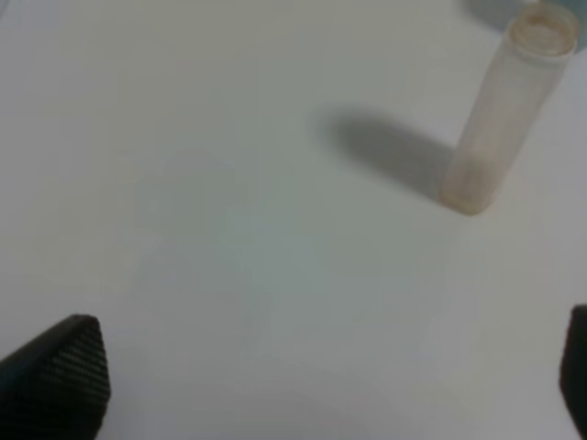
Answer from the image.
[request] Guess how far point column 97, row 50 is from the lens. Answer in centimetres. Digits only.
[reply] 46.9
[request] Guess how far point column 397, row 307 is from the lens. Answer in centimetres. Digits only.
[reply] 34.8
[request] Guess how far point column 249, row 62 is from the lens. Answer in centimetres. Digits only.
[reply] 46.3
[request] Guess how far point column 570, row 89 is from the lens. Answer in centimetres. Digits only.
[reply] 45.3
